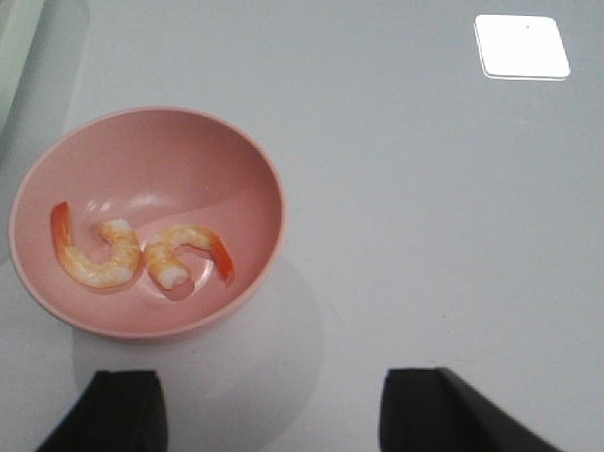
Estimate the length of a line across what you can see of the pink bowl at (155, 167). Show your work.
Real span: about 13.2 cm
Edge pixels: (9, 224), (284, 224)
Span in the image = 284 - 9 = 275 px
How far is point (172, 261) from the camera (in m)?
0.32
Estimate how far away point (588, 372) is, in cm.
30.3
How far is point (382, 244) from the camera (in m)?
0.34
